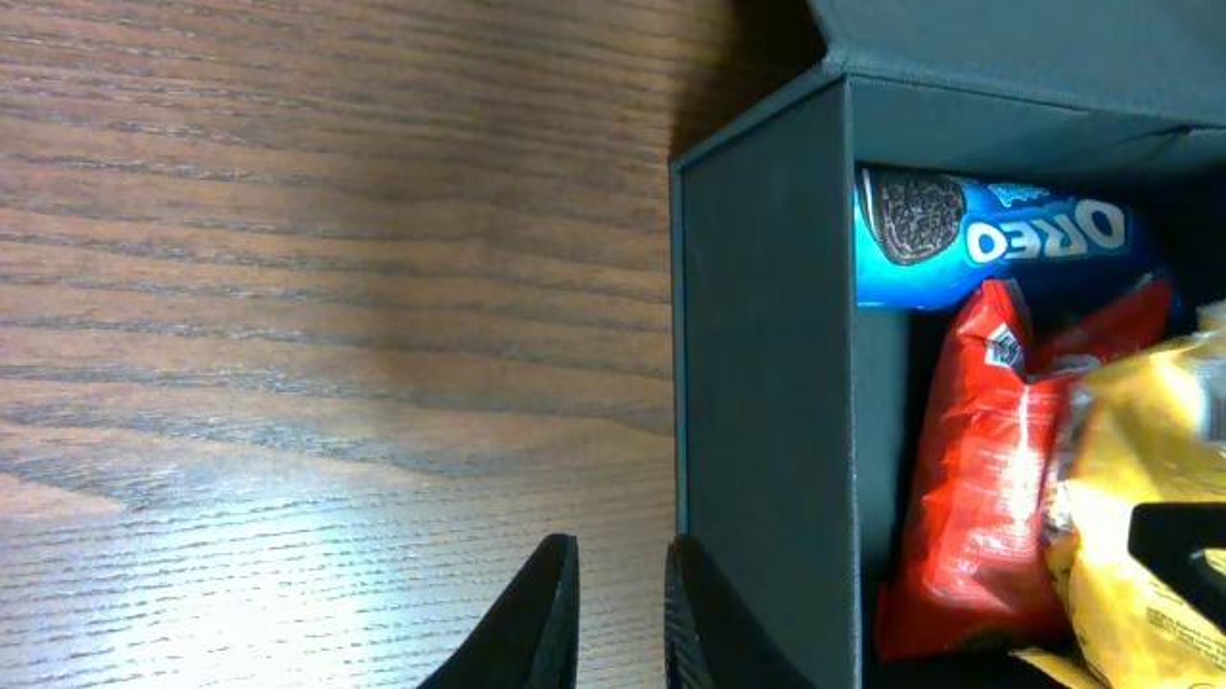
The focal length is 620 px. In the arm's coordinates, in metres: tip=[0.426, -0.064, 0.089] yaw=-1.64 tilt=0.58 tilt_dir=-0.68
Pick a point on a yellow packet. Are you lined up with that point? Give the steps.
Yellow packet: pixel (1138, 446)
Going straight down, the gripper lands at: (499, 460)
Gap right in the picture ≈ 0.171 m
Gap up in the picture ≈ 0.007 m
Picture right, in the arm's axes = (cos(yaw), sin(yaw)) = (cos(-1.64), sin(-1.64)) = (-0.069, -0.998)
Picture up, in the arm's axes = (-sin(yaw), cos(yaw)) = (0.998, -0.069)
Move = gap right × picture right + gap up × picture up = 0.171 × (-0.069, -0.998) + 0.007 × (0.998, -0.069) = (-0.005, -0.171) m
Goal = tip + move = (0.426, -0.064) + (-0.005, -0.171) = (0.421, -0.235) m
Distance to move = √((-0.005)² + (-0.171)²) = 0.171 m
Lined up (within 0.02 m)? 0.171 ≥ 0.02, so no
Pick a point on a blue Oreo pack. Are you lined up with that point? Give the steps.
Blue Oreo pack: pixel (951, 230)
Going straight down, the gripper lands at: (499, 460)
Gap right in the picture ≈ 0.126 m
Gap up in the picture ≈ 0.071 m
Picture right, in the arm's axes = (cos(yaw), sin(yaw)) = (cos(-1.64), sin(-1.64)) = (-0.069, -0.998)
Picture up, in the arm's axes = (-sin(yaw), cos(yaw)) = (0.998, -0.069)
Move = gap right × picture right + gap up × picture up = 0.126 × (-0.069, -0.998) + 0.071 × (0.998, -0.069) = (0.062, -0.131) m
Goal = tip + move = (0.426, -0.064) + (0.062, -0.131) = (0.488, -0.195) m
Distance to move = √(0.062² + (-0.131)²) = 0.145 m
Lined up (within 0.02 m)? 0.145 ≥ 0.02, so no
